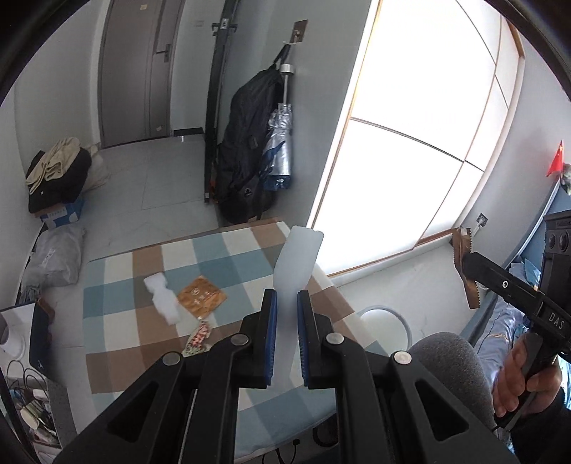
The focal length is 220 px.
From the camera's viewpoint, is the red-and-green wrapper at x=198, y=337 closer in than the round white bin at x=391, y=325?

yes

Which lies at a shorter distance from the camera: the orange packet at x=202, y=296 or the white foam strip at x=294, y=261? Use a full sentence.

In the depth comparison of the orange packet at x=202, y=296 and the white foam strip at x=294, y=261, the closer one is the white foam strip.

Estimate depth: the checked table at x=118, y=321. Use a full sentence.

The checked table at x=118, y=321 has a depth from the camera of 25.3 cm.

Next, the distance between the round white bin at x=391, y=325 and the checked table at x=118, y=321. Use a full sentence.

The distance from the round white bin at x=391, y=325 to the checked table at x=118, y=321 is 72.6 cm.

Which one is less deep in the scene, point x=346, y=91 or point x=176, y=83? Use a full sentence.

Measured from the camera, the closer of point x=346, y=91 and point x=176, y=83 is point x=346, y=91.

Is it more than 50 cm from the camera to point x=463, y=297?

yes

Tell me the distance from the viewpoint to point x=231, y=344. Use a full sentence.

The range from the camera to point x=231, y=344 is 7.5 cm.

